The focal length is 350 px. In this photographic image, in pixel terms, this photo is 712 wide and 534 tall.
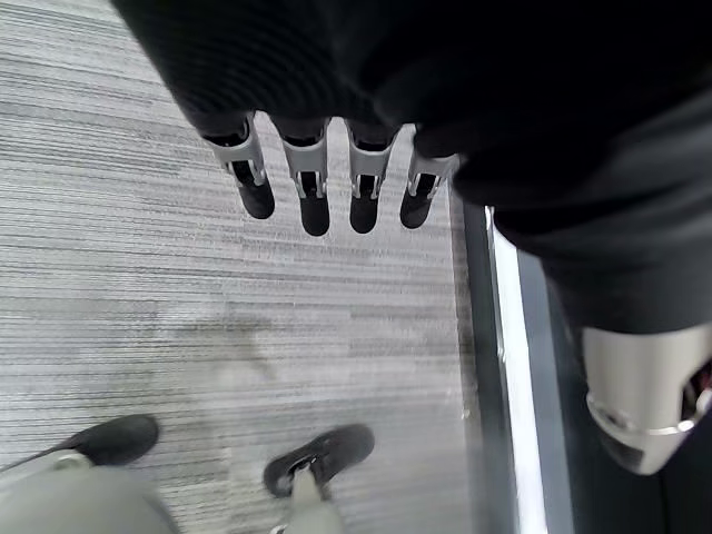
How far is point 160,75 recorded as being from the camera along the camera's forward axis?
7.2 cm

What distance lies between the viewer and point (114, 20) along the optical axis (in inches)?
21.43

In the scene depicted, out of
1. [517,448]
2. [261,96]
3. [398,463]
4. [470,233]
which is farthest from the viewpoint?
[470,233]

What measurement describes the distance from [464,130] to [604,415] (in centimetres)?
8.1

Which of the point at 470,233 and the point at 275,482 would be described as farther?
the point at 470,233

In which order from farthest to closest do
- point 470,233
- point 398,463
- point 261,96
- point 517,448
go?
1. point 470,233
2. point 398,463
3. point 517,448
4. point 261,96

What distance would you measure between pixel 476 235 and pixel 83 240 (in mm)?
606

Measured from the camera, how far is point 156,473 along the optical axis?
1.544ft

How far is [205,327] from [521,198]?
0.527m

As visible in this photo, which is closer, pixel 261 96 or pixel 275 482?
pixel 261 96

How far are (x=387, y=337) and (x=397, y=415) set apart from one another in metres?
0.129

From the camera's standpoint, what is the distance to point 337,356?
567 mm

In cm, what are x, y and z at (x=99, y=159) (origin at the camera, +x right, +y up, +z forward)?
(-38.2, 18.5, 50.5)

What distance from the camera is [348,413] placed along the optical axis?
1.834 feet

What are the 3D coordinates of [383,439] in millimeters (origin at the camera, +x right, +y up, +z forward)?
(32, -249, 568)

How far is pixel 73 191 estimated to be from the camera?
1.606 feet

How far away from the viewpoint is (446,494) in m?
0.584

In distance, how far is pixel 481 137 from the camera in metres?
0.061

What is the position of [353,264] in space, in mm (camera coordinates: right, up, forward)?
(-18, 39, 597)

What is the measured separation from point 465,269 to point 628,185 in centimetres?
62.5

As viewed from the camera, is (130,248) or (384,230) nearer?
(130,248)

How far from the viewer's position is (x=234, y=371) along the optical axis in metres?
0.518

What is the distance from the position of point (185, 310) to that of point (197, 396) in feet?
0.408
